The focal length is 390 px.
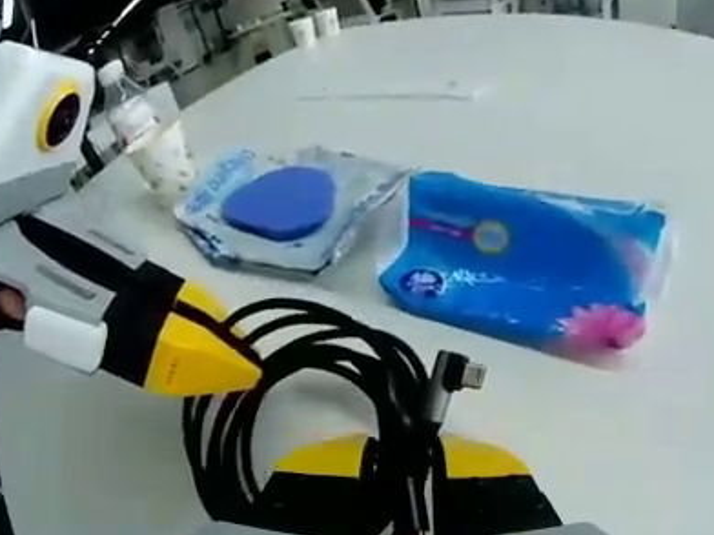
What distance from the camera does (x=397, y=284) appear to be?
0.193m

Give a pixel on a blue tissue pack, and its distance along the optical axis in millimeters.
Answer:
(527, 259), 173 millimeters

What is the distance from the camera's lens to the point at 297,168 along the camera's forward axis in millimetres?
312

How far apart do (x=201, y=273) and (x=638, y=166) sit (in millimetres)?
331

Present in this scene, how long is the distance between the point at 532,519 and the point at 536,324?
0.106 meters

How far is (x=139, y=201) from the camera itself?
1.456 feet

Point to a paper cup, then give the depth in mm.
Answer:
[168, 159], 334 mm

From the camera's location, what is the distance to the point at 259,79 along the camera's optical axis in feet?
2.510

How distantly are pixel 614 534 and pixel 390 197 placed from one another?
0.212m

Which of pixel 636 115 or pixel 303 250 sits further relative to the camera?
pixel 636 115

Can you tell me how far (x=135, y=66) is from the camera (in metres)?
4.234

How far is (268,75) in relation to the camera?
77.2cm

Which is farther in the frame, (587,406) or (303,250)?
(303,250)

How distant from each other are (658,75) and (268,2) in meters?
5.813

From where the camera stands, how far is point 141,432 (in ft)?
0.594

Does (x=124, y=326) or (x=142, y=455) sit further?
(x=142, y=455)

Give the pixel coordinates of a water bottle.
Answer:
[121, 110]

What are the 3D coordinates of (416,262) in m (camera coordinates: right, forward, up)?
(0.031, 0.199, 0.002)

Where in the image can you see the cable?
[317,372]

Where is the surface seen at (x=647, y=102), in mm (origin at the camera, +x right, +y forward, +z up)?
(288, 280, 170)

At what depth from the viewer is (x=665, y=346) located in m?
0.127
